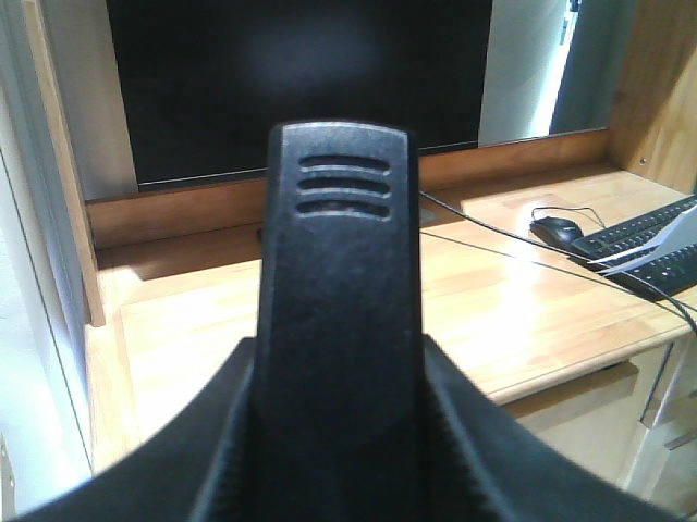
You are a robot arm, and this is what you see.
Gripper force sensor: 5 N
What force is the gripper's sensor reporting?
The gripper's force sensor is reporting 5 N.
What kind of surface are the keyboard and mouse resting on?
A light wooden desk
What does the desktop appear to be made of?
The desktop appears to be made of light-coloured wood.
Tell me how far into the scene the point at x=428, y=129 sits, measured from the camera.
~822 millimetres
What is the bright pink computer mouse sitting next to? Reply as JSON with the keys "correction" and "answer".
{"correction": "The mouse is black, not bright pink.", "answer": "a keyboard"}
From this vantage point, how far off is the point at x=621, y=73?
~1205 millimetres
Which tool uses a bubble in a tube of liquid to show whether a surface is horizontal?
A spirit level
